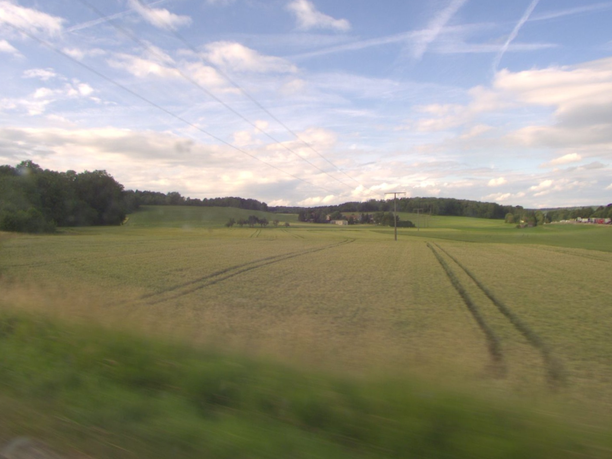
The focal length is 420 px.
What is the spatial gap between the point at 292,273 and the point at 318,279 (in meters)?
4.48

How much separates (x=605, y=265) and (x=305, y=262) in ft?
115

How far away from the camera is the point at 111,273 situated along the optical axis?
37415 mm

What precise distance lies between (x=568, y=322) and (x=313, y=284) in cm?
1673

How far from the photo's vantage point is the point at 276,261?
49244 millimetres

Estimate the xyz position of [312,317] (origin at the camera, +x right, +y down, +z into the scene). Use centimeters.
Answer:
(30, 469, 2342)

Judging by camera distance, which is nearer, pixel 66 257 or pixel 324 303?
pixel 324 303

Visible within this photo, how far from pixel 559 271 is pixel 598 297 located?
629 inches

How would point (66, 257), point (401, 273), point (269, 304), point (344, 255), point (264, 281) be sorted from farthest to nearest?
1. point (344, 255)
2. point (66, 257)
3. point (401, 273)
4. point (264, 281)
5. point (269, 304)

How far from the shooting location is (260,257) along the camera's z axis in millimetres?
53286

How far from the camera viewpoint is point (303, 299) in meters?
28.1

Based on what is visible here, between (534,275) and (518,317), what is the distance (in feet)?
64.2

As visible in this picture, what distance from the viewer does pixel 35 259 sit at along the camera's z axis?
46.1m

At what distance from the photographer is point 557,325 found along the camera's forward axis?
72.8 ft

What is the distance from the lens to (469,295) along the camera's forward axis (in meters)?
30.1

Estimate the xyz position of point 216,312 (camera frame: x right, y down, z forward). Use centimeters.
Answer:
(-524, 467, 2455)

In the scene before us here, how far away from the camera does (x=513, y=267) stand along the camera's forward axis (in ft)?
161

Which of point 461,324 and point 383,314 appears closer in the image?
point 461,324

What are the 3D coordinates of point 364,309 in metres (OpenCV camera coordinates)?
(3.46, 4.62, 25.52)

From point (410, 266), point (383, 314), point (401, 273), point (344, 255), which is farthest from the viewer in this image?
point (344, 255)

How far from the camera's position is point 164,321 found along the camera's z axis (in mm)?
21637

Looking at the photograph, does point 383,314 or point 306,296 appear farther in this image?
point 306,296

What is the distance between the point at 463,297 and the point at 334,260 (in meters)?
20.8
